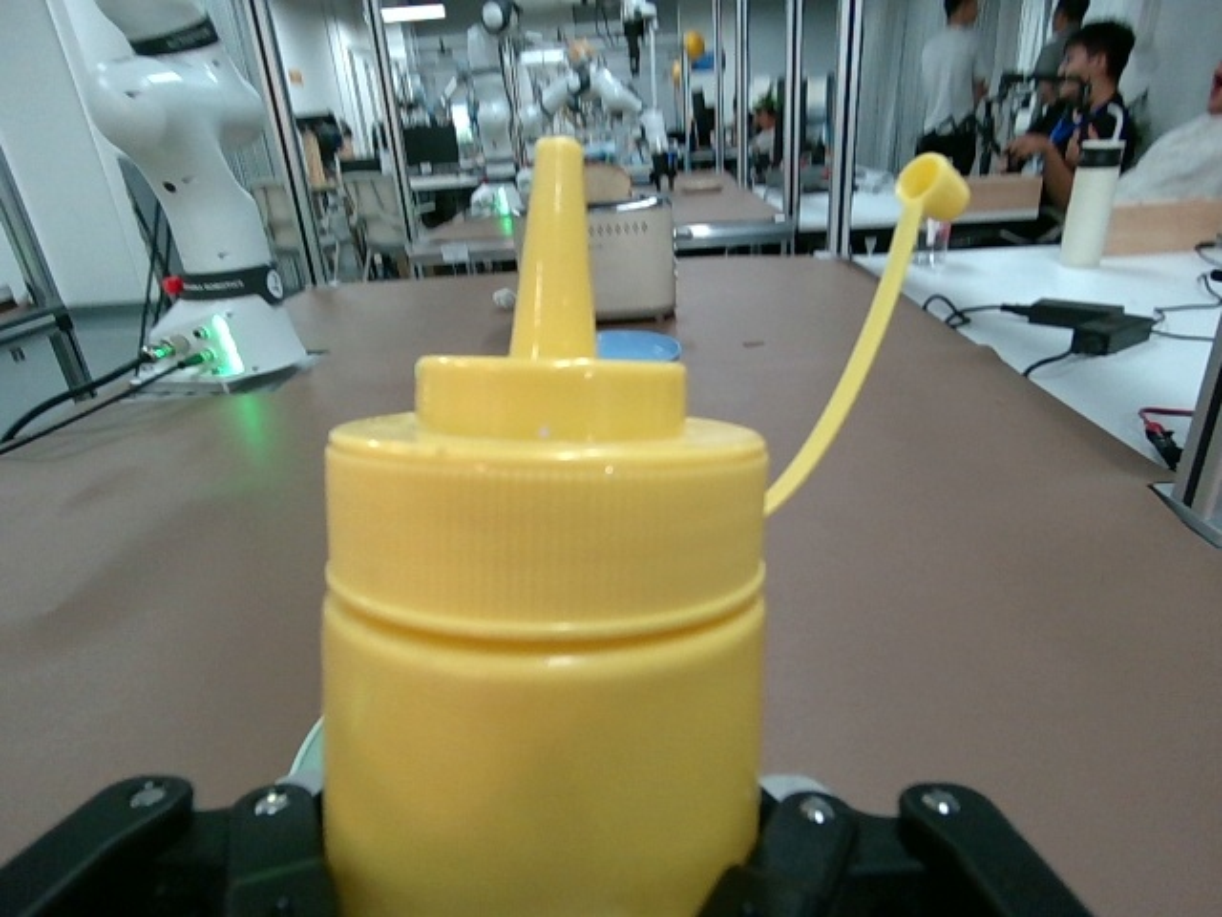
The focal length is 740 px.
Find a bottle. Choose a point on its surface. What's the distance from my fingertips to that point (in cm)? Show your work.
Where the fingertips would meet: pixel (567, 731), depth ≈ 16.4 cm
Bottle: pixel (545, 606), depth ≈ 7.6 cm
Ahead = object depth − fingertip depth = 7.6 − 16.4 = -8.8 cm
Right of the fingertips ≈ 0.4 cm
Down from the fingertips ≈ -4.5 cm
Straight-line distance = √(ahead² + right² + down²) = √((-8.8)² + 0.4² + (-4.5)²) = 9.9 cm
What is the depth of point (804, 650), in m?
0.433
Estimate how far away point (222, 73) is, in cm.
92.6
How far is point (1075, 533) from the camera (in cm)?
52.8
